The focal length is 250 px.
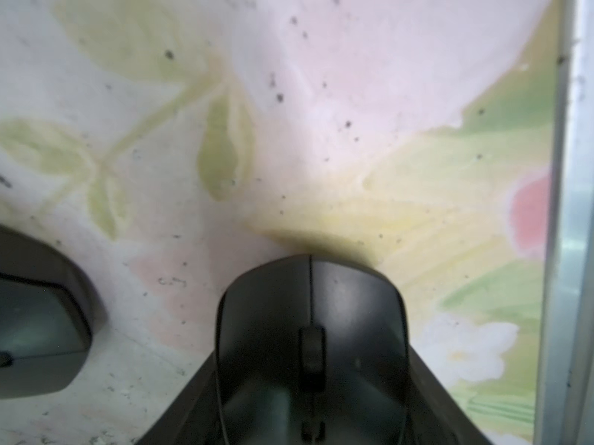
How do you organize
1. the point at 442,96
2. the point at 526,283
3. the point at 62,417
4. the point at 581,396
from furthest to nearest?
1. the point at 62,417
2. the point at 581,396
3. the point at 526,283
4. the point at 442,96

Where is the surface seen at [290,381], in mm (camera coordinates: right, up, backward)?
(-2, -42, -71)

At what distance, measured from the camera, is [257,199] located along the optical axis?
7.3 centimetres

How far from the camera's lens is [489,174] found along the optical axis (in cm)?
6.5

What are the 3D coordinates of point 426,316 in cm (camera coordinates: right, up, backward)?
(4.7, -3.2, -8.8)

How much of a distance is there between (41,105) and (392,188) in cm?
9.4

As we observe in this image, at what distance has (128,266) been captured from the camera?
87mm

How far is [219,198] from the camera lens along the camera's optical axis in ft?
0.242

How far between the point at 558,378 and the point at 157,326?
0.528ft

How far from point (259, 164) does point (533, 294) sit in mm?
99

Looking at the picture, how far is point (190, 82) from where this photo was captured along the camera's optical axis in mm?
62

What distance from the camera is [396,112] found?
0.061 metres

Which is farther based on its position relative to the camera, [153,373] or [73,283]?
[153,373]

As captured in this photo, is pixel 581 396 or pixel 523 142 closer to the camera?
pixel 523 142

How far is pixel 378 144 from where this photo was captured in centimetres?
6.4

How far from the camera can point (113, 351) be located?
0.106m

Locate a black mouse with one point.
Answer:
[309,327]

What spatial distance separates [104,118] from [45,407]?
14.0 centimetres
